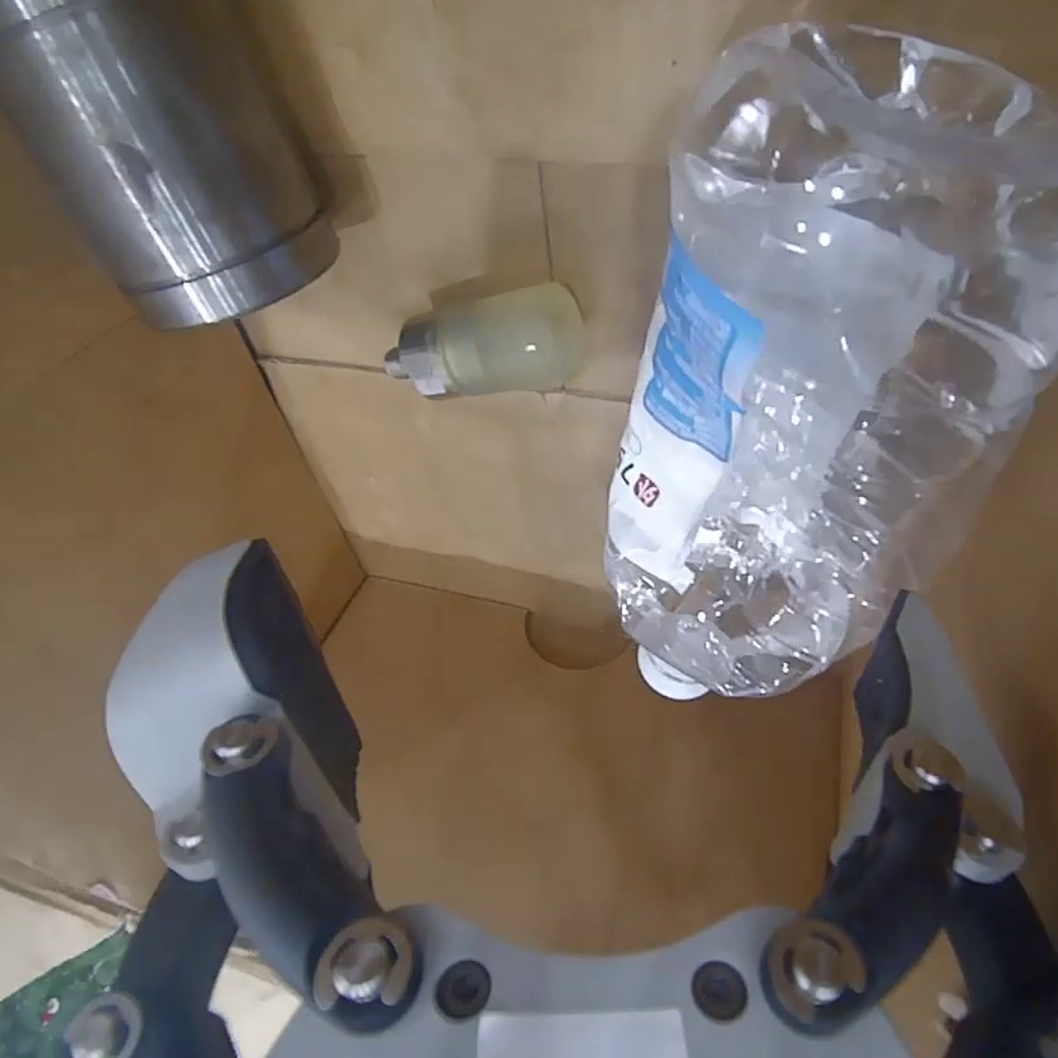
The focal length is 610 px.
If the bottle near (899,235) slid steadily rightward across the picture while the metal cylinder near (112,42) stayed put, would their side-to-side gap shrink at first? No.
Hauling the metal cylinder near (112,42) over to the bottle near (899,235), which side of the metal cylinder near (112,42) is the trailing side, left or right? Left.
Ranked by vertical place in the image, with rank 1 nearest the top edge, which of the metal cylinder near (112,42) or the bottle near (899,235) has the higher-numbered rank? The bottle.
